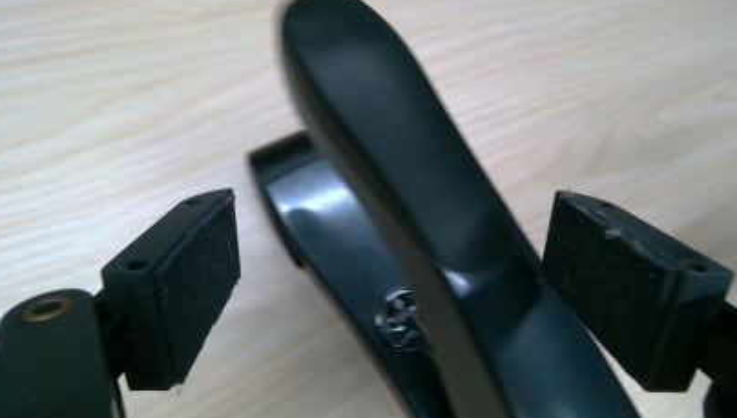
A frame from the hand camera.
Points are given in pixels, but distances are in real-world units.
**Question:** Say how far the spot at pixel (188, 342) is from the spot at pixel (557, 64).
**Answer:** I'd say 29.5 centimeters.

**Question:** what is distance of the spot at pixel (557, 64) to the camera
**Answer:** About 28.2 centimeters.

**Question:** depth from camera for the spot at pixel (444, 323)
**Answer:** Its depth is about 10.7 centimeters.

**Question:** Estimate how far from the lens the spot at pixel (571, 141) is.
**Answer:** I'd estimate 25.5 centimeters.

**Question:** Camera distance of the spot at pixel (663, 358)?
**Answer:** I'd estimate 7.0 centimeters.

